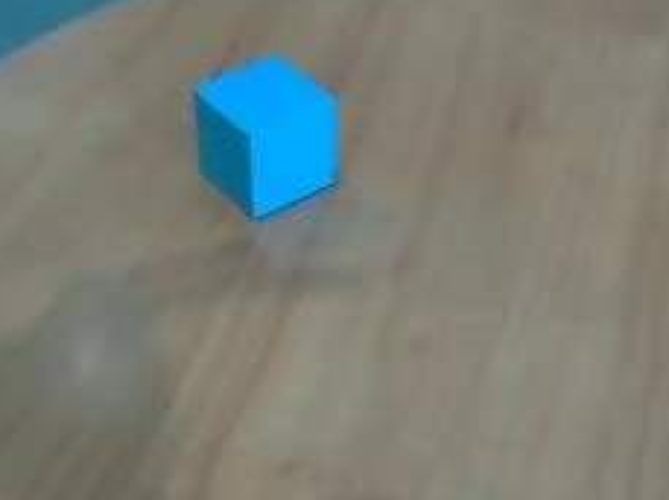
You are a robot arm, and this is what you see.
From this photo, how wide is the block at column 267, row 115? Answer in a sentence.

A gripper closing on the block at column 267, row 115 needs an opening of about 4.4 cm.

How far away from the viewer does the block at column 267, row 115 sit? Answer in a sentence.

The photo places the block at column 267, row 115 at a depth of 32.6 cm.

